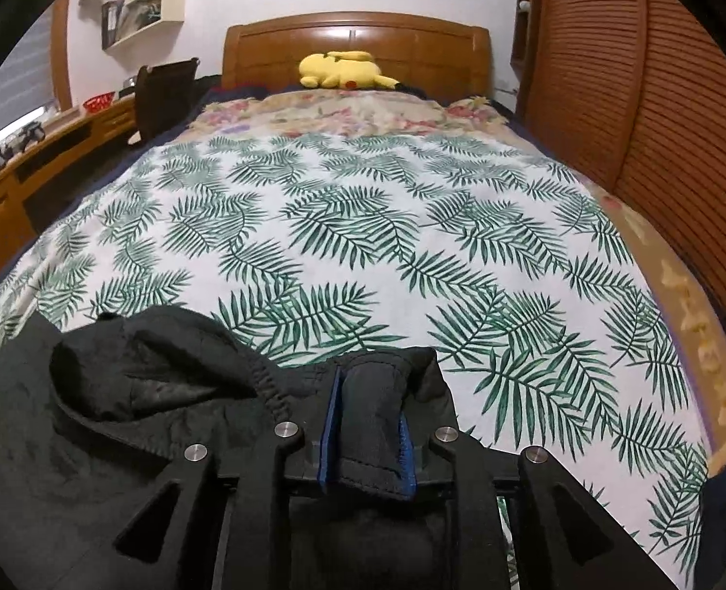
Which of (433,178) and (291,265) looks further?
(433,178)

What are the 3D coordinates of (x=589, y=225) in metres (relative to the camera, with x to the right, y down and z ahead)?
(0.330, -0.102, 0.336)

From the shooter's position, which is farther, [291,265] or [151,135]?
[151,135]

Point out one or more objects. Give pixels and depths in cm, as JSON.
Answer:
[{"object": "palm-leaf bedspread", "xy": [373, 217], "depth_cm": 38.4}]

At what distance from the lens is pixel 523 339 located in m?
0.243

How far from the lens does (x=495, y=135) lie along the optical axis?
2.609 ft

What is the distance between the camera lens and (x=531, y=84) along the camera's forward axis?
928mm

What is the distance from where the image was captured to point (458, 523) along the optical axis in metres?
0.045

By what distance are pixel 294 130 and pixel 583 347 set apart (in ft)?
2.980

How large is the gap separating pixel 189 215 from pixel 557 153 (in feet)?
3.760

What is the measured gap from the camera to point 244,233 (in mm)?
365

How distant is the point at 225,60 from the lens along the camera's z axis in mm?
1161

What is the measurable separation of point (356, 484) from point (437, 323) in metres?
0.200

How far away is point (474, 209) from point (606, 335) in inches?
9.98

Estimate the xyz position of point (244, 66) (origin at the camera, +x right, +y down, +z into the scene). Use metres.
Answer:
(-0.648, -1.247, 1.186)

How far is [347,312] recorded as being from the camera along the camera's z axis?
0.899 feet

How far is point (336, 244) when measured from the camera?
1.128 feet

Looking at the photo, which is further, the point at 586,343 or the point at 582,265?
the point at 582,265
